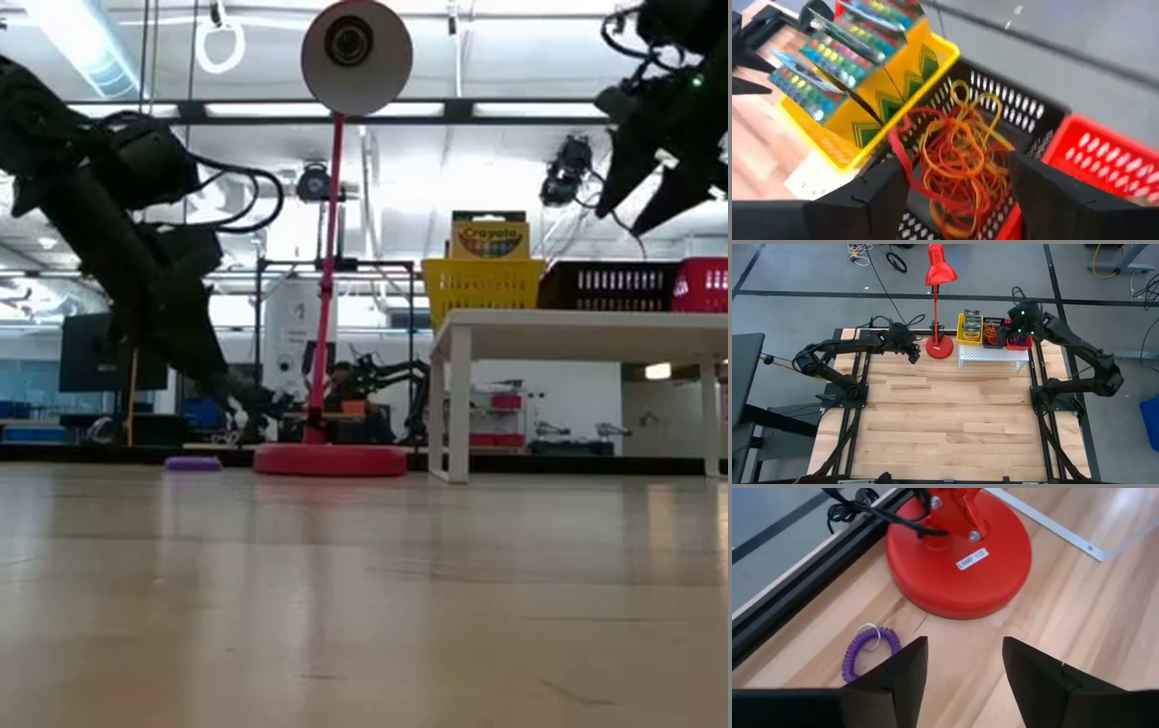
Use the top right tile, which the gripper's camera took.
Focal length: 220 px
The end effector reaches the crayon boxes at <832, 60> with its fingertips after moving 0.09 metres to the left, 0.04 metres up and 0.07 metres forward.
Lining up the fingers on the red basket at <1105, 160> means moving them 0.12 metres to the right and 0.03 metres down.
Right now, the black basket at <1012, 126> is 0.12 metres from the gripper tips.
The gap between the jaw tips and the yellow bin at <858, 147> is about 0.10 metres.
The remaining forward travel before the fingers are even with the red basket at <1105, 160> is 0.05 metres.
